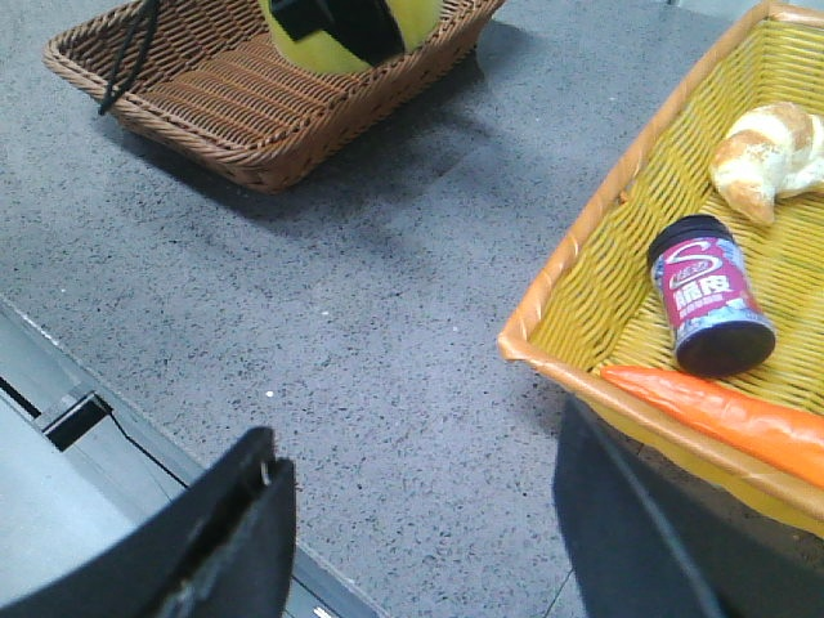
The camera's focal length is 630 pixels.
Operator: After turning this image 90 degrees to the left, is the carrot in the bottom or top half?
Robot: top
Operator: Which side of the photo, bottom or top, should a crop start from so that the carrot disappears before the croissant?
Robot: bottom
